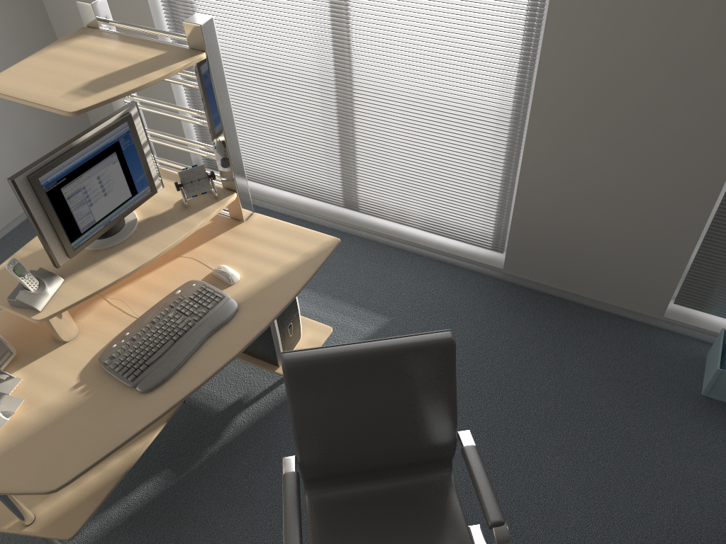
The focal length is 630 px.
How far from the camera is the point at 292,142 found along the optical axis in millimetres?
3491

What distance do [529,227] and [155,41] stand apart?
1.86m

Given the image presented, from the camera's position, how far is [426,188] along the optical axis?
3284mm

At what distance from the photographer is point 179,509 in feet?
8.22

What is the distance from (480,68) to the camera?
2.70 m

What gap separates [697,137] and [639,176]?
11.0 inches

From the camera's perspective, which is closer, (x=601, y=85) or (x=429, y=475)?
(x=429, y=475)

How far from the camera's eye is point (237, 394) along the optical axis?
2.88m

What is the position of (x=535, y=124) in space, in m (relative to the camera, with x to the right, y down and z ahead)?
(0.74, -0.63, 2.68)

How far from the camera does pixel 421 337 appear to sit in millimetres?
1747

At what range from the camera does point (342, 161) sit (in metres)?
3.42

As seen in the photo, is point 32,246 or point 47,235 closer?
point 47,235

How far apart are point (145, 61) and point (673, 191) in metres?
2.10

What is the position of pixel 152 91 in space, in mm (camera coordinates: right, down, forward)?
(-1214, -1046, 3631)

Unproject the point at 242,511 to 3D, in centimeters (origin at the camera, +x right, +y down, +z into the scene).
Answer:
(-48, 95, 249)

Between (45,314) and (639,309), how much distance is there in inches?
103

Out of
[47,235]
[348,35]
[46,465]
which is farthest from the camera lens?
[348,35]

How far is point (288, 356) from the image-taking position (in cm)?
172

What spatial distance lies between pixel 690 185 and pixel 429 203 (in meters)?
1.25

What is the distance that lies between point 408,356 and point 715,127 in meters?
1.55

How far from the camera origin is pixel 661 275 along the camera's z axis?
290 centimetres

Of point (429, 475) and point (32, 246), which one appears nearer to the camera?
point (429, 475)

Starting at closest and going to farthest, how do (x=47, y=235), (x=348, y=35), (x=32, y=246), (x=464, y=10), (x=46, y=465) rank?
(x=46, y=465) → (x=47, y=235) → (x=32, y=246) → (x=464, y=10) → (x=348, y=35)
